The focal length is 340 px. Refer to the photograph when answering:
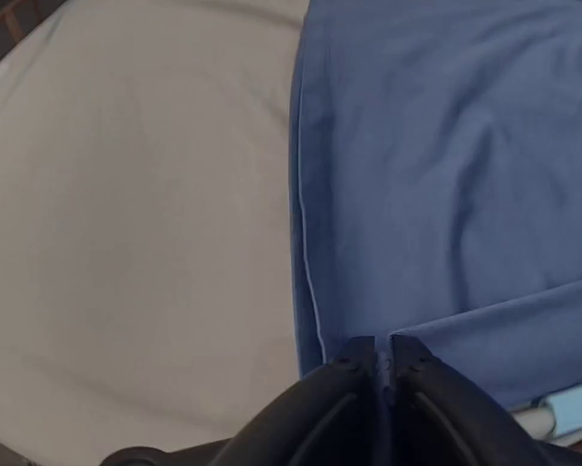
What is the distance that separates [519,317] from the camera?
12.0 cm

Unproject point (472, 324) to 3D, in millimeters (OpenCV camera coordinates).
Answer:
(72, 40, 124)

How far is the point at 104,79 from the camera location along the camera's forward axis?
318 mm

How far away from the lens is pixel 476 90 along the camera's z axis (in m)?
0.192

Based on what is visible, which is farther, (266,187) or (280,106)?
(280,106)

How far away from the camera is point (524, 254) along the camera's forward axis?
0.134 metres

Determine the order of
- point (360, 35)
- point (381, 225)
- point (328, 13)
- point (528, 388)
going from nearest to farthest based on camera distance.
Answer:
point (528, 388), point (381, 225), point (360, 35), point (328, 13)

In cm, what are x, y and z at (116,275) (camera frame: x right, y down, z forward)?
(-9.8, 2.5, 17.7)

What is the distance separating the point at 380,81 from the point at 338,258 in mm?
135

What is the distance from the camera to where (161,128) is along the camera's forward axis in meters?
0.241

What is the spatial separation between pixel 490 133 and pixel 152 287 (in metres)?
0.207

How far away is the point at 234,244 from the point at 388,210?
0.257 ft

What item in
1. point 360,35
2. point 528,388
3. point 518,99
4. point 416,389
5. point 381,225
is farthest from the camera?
point 360,35

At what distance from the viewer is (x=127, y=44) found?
1.197ft

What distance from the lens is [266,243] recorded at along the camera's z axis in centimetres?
16.9

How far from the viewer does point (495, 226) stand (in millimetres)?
144

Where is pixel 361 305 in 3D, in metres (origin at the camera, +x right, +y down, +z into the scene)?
(0.029, 0.031, 0.140)

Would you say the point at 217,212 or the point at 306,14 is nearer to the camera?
the point at 217,212

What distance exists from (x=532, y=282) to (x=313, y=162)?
0.129 metres

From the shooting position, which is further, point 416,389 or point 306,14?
point 306,14

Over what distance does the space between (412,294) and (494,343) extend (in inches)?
1.61

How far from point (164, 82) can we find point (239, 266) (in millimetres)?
209

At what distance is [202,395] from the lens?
13.8 centimetres
